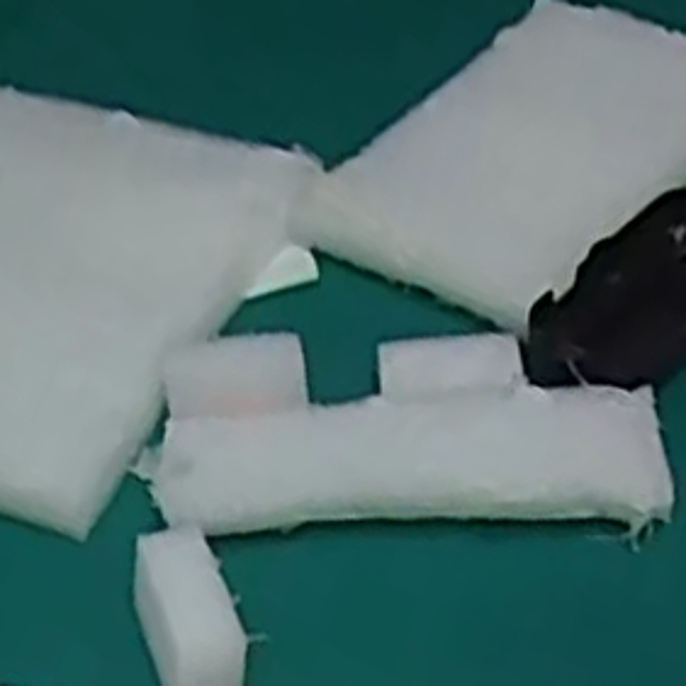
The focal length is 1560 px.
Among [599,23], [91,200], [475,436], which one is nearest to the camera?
[475,436]

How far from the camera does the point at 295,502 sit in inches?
20.28

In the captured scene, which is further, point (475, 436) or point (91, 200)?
point (91, 200)

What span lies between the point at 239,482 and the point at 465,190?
0.175m

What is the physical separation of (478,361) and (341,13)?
40.9 cm

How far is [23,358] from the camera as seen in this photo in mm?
570

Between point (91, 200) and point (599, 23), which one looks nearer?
point (91, 200)

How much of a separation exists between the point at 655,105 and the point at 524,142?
2.75 inches

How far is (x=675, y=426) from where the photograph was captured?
1.737ft

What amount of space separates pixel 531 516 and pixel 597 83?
26.6cm

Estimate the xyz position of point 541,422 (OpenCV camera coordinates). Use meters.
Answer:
(0.067, 0.027, 0.526)

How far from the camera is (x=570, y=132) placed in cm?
67.0

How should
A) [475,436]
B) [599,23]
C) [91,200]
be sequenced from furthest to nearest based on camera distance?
1. [599,23]
2. [91,200]
3. [475,436]

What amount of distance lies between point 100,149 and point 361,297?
0.451ft

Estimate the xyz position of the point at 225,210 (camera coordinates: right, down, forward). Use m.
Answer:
(-0.048, -0.053, 0.634)

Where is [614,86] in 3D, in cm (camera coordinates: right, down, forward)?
(12.0, -11.3, 70.4)

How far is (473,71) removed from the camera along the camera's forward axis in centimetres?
71.5

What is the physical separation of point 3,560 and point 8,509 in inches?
0.81

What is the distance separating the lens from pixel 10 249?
620 mm

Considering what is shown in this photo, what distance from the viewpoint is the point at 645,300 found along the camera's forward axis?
620mm

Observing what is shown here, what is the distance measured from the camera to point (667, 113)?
68.8 cm

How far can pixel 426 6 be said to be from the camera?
89.0 cm
